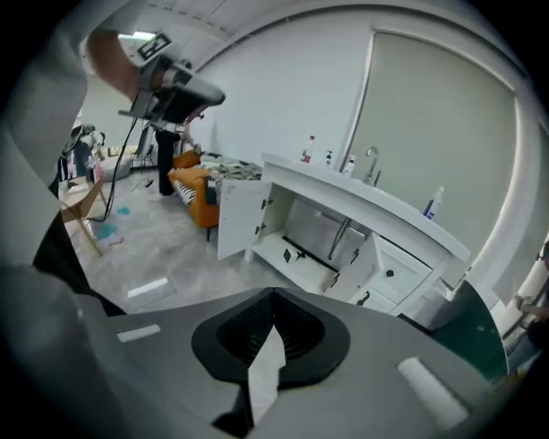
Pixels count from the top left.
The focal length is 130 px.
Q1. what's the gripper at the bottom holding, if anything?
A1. nothing that I can see

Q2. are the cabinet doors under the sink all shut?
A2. No, the cabinet under the sink is open.

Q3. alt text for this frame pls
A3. Fisheye view of a bright room with a white sink cabinet standing open and an orange sofa behind it.

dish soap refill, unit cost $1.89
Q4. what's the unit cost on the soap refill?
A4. The dish soap refill costs $1.89 per unit.

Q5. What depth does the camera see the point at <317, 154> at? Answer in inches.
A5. 36.9 in

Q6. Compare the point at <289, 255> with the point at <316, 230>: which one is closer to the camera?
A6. the point at <289, 255>

